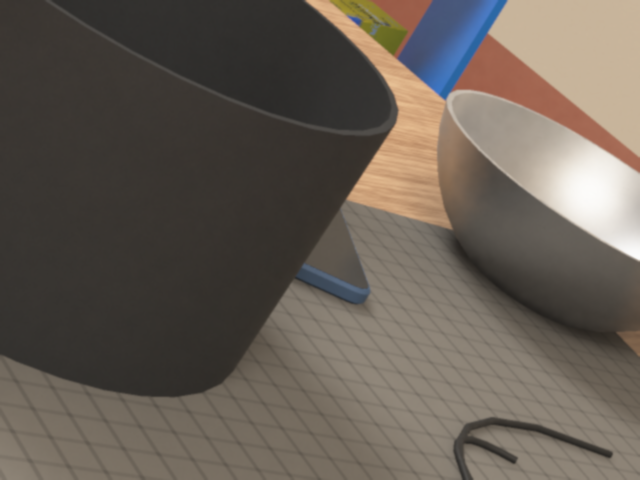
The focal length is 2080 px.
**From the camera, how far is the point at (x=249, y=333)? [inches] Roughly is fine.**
30 in

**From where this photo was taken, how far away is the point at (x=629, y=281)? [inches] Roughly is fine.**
39 in

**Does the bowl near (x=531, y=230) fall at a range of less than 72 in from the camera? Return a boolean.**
True

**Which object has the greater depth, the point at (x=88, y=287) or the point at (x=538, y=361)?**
The point at (x=538, y=361)

